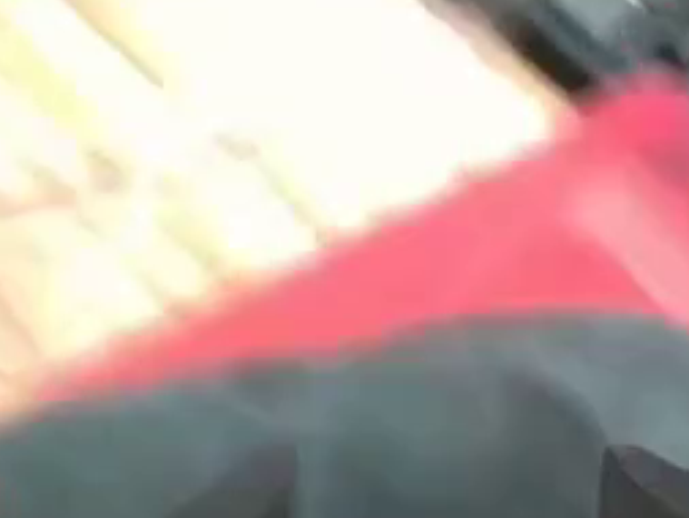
**Question:** Compute the depth of the spot at pixel (145, 50) in camera coordinates.
**Answer:** 0.336m.

**Question:** What's the 3D distance the spot at pixel (159, 200) to the spot at pixel (145, 50)?
**Answer:** 0.067m.

**Question:** Report the depth value at the spot at pixel (99, 159).
**Answer:** 0.306m.

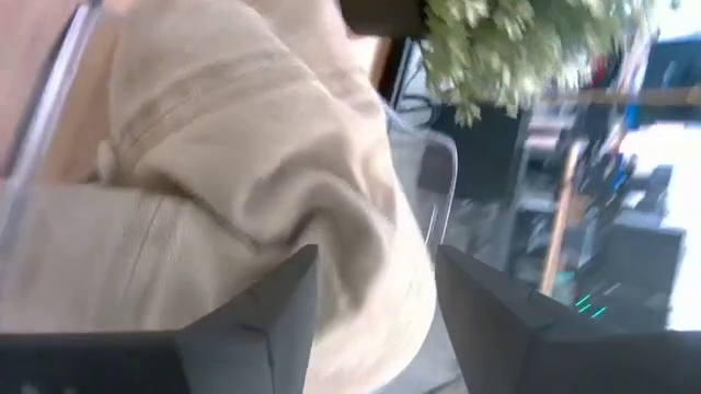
**Question:** Compute the depth of the hat @ (240, 164) in camera coordinates.
**Answer:** 0.107m.

**Question:** What's the 3D distance the hat @ (240, 164) to the spot at pixel (282, 16)?
**Answer:** 0.055m.

**Question:** Report the depth value at the spot at pixel (502, 127).
**Answer:** 2.211m.

